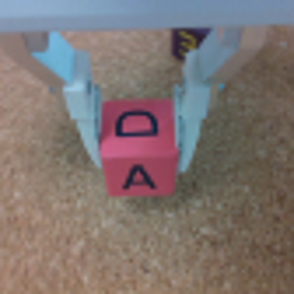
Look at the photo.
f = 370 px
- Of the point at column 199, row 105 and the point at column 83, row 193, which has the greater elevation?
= point at column 199, row 105
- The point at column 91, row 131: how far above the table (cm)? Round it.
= 8
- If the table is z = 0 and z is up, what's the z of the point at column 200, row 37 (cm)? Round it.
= 4
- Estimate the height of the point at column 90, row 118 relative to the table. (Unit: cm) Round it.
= 9
